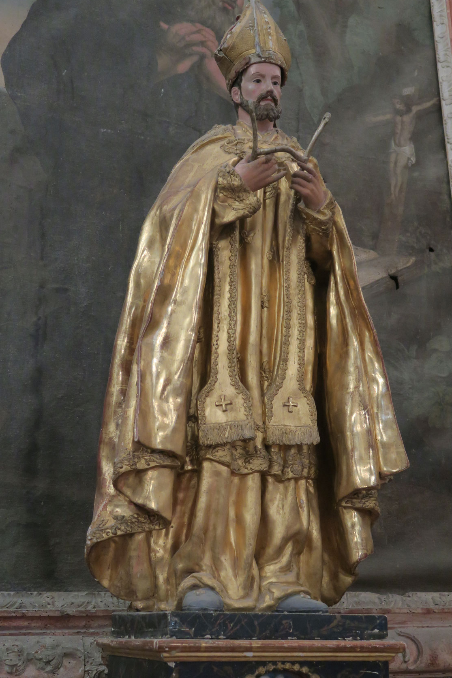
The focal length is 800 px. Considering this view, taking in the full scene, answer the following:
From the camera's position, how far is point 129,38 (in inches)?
175

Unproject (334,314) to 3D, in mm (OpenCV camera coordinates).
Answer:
(391, -87, 2880)

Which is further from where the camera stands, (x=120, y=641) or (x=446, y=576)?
(x=446, y=576)

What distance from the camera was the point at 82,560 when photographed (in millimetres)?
3542

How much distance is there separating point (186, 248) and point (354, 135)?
2.52 meters

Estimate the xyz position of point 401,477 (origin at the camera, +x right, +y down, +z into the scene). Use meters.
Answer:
(0.94, 0.75, 4.26)

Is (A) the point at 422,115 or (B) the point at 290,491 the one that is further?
(A) the point at 422,115

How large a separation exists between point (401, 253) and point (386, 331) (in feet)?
1.68

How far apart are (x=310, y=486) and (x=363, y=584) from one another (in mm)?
1524

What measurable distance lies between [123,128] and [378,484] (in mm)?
2538

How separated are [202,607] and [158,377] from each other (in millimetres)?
696

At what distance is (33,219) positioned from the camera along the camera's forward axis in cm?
394

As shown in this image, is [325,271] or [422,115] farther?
[422,115]

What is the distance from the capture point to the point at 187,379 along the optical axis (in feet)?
8.15

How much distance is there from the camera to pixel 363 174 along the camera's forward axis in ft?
15.7

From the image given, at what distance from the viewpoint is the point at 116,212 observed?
4.12 meters

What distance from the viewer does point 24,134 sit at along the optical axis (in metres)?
4.06

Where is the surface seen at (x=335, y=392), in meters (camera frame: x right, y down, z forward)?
(0.38, 0.19, 2.77)

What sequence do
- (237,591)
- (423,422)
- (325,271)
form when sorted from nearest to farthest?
(237,591), (325,271), (423,422)

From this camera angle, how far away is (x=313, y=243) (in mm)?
2917

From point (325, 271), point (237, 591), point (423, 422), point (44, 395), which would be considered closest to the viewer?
point (237, 591)

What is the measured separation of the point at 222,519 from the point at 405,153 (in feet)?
10.4

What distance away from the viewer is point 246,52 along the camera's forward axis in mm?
2976
